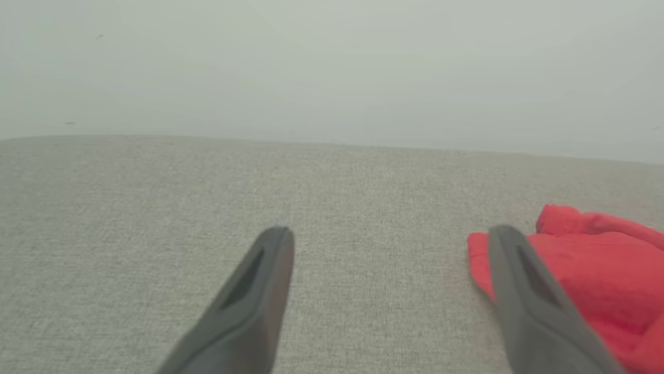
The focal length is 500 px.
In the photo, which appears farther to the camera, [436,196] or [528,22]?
[528,22]

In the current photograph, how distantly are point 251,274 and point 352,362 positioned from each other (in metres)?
0.162

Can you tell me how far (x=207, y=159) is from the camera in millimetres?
440

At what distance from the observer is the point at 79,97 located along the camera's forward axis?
0.648 metres

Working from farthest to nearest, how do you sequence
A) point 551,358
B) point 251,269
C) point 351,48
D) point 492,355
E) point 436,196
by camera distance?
point 351,48 > point 436,196 > point 492,355 > point 251,269 > point 551,358

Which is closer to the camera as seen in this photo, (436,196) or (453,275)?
(453,275)

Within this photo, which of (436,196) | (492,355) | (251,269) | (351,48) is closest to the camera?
(251,269)

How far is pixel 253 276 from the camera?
90 mm

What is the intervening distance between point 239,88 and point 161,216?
0.308m

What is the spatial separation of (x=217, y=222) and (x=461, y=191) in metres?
0.183

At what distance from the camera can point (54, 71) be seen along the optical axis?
63.4cm

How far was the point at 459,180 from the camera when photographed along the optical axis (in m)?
0.399

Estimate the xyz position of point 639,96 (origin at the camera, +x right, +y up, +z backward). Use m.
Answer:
(0.390, 0.118, -0.582)

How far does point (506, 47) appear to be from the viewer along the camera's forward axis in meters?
0.570

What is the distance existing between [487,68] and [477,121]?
6.9 cm

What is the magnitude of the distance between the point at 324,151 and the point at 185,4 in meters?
0.256

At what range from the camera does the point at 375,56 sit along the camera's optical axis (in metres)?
0.590

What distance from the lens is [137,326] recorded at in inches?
10.29

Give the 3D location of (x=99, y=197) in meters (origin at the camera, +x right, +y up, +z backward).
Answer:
(-0.163, -0.008, -0.375)

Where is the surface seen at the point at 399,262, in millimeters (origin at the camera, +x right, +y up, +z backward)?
(41, -46, -299)

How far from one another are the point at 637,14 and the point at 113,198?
0.577 m

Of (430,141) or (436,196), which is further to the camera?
(430,141)

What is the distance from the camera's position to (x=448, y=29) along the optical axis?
0.567 metres
